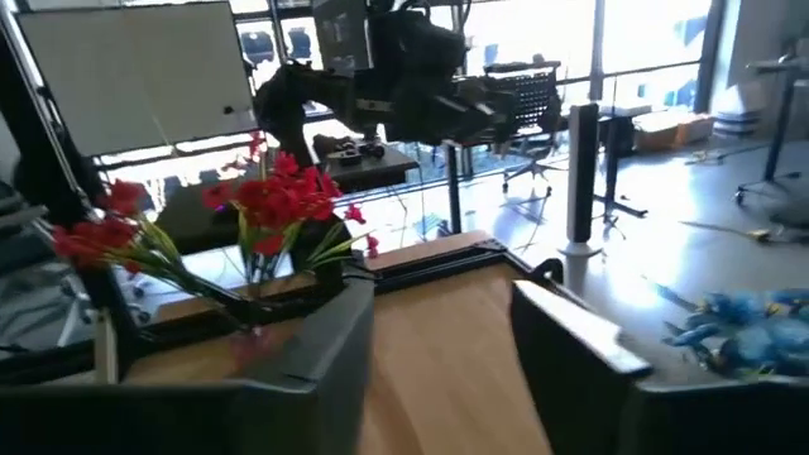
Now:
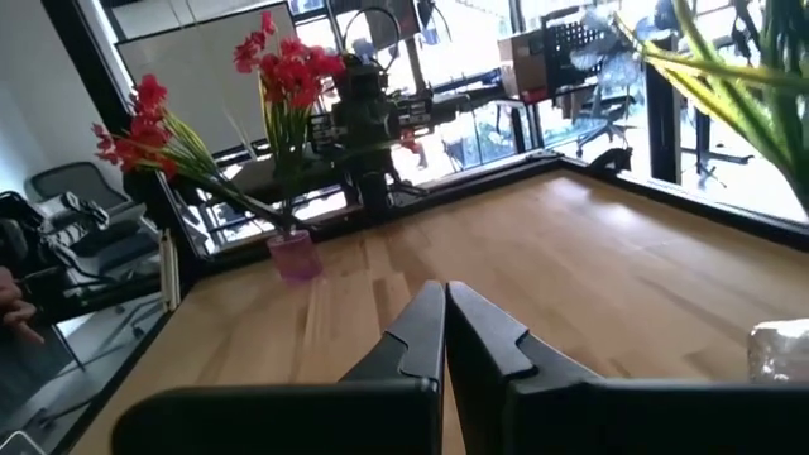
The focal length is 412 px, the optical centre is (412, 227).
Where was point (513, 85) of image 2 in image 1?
hidden
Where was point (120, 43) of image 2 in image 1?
[22, 13]
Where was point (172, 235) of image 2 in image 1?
[111, 316]
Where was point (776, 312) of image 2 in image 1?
out of view
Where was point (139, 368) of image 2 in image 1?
out of view
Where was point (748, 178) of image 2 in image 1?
[644, 233]
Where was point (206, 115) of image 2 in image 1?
[125, 109]
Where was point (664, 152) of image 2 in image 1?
[579, 203]
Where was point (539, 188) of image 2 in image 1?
[484, 288]
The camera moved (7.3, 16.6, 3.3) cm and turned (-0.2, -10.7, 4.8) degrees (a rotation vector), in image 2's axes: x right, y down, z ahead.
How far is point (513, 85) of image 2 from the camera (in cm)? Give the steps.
Match in image 1: hidden, so can't triangulate
Estimated depth ≈ 244.8 cm
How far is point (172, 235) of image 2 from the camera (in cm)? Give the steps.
Match in image 1: (111, 316)
Lens distortion: small
Without the rotation = (111, 316) rotated by (0.2, 10.7, -4.8) degrees = (223, 325)
Shift in y = 325 − 235 = 90 px
Pixels from centre = 325 − 227 = 98 px
Depth = (focal length × move down − pixels from centre × move ahead) ÷ shift = (412 × 16.6 − 98 × 3.3) ÷ 90 = (6839.2 − 323.4) ÷ 90 = 6515.8 ÷ 90 = 72.4 cm
